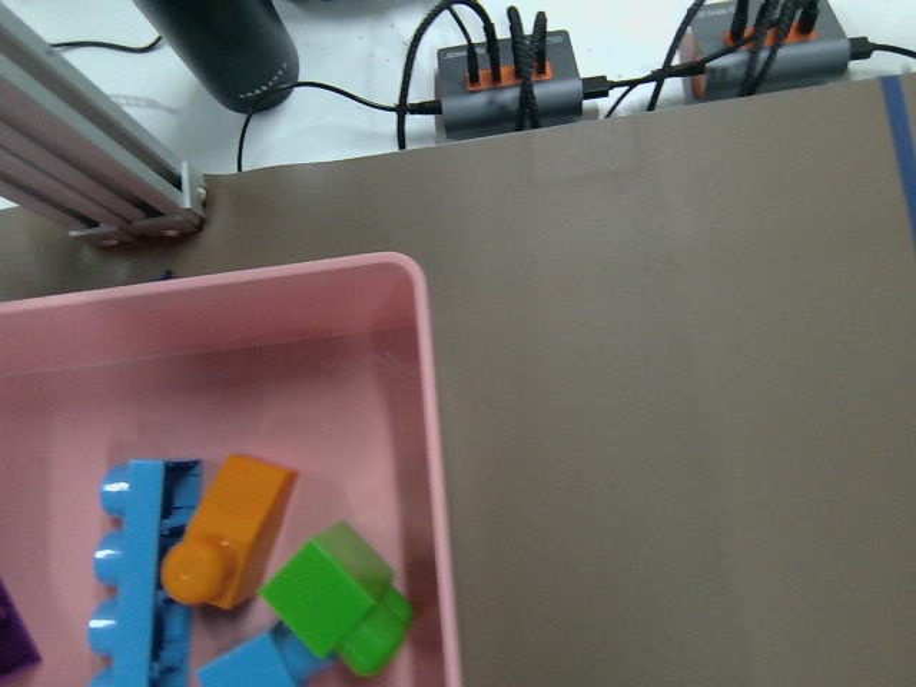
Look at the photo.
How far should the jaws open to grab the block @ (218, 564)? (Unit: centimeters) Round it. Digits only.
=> 4
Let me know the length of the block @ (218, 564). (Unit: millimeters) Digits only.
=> 69
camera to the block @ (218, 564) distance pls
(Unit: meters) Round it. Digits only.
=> 0.29
